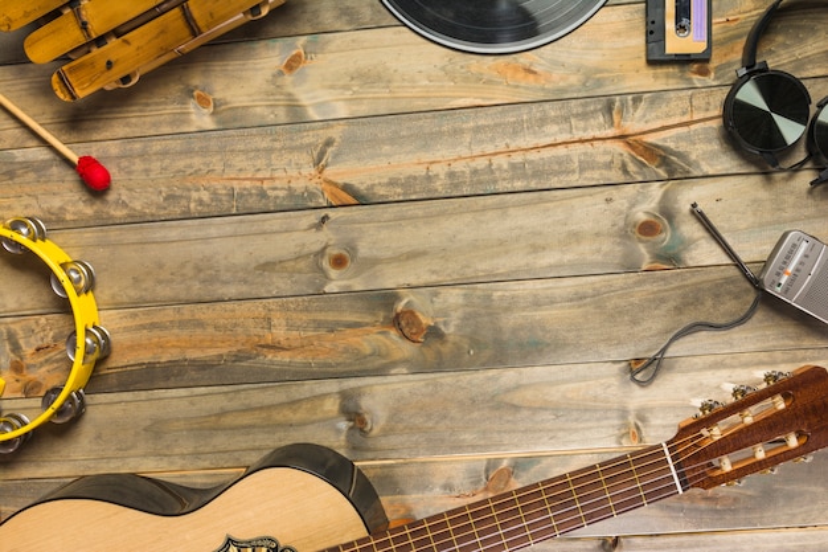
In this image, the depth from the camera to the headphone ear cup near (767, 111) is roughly 114 cm.
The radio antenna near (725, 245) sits 117 cm from the camera.
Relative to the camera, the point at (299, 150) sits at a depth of 119 cm.
